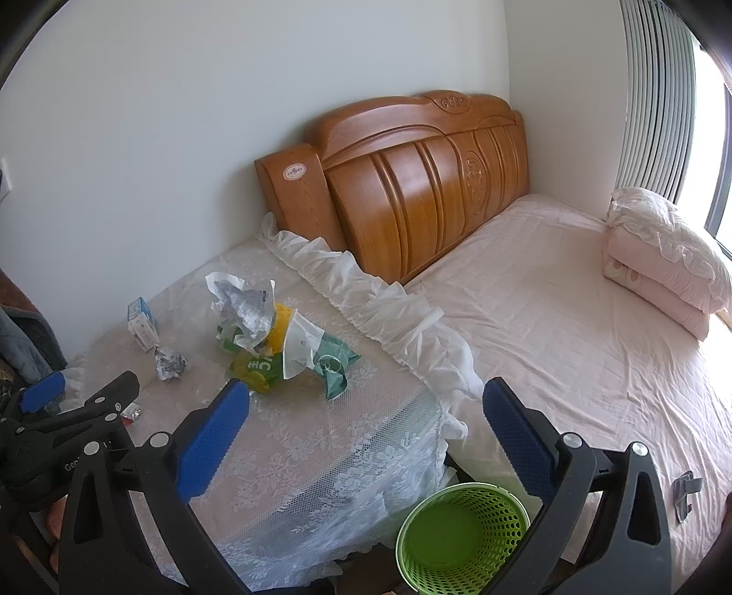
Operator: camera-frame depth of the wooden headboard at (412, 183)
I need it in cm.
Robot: 78.2 cm
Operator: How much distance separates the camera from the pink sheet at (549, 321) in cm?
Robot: 73.8 cm
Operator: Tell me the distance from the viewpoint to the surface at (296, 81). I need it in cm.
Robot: 54.6 cm
